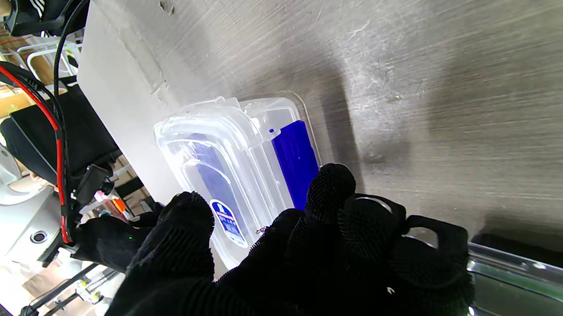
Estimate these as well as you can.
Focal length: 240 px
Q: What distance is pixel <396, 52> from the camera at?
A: Somewhere near 5.0 inches.
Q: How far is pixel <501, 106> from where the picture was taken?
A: It's about 4.4 inches away.
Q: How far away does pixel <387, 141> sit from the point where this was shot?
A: It's roughly 6.2 inches from the lens.
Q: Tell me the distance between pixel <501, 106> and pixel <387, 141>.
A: That's roughly 2.3 inches.
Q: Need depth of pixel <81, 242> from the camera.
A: It's roughly 10.1 inches from the lens.
